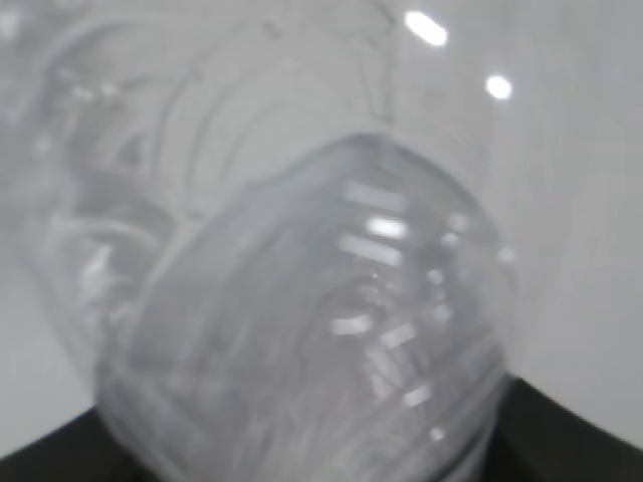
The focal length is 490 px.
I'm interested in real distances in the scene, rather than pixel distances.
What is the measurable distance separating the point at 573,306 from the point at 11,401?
0.346 metres

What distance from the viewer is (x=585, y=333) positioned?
32.5cm

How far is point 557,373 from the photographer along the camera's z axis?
312 millimetres

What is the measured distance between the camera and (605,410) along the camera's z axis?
1.043ft

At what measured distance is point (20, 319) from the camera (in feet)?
0.892

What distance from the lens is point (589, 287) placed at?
0.330m

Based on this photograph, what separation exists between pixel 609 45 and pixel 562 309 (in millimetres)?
195

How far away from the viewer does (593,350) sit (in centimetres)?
32.4

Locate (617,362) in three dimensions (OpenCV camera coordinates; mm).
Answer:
(191, 91, 324)

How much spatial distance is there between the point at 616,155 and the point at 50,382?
1.297 feet

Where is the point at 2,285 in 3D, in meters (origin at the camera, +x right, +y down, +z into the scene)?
(-0.167, 0.033, 0.259)

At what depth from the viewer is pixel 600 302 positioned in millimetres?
328

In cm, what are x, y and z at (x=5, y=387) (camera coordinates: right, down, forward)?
(-17.5, 9.0, 27.3)

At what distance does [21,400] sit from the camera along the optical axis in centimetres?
28.3

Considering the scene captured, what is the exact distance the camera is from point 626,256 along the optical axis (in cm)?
33.0
